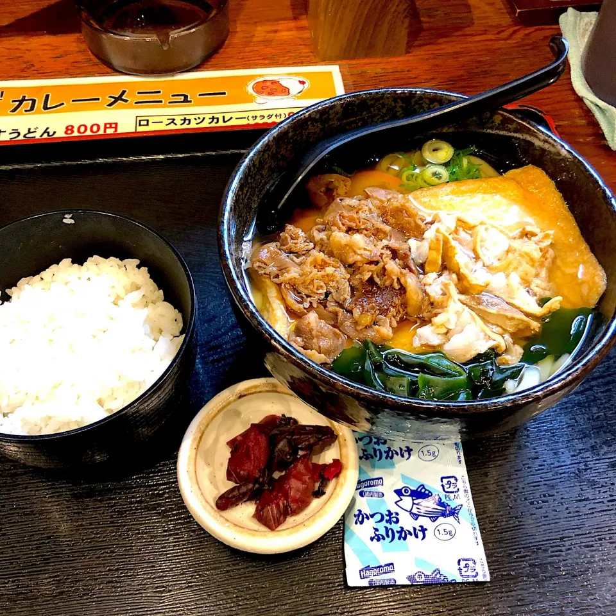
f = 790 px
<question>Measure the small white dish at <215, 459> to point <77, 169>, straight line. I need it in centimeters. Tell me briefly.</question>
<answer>Best guess: 23.8 cm.</answer>
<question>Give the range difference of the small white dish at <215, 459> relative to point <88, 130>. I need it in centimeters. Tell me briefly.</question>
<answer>Something like -13.1 cm.</answer>
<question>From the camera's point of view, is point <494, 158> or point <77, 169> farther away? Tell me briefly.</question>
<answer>That's point <77, 169>.</answer>
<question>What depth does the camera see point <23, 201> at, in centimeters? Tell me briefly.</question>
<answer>Roughly 52.1 cm from the viewpoint.</answer>
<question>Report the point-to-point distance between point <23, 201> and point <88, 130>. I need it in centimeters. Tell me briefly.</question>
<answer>Around 6.7 cm, point to point.</answer>
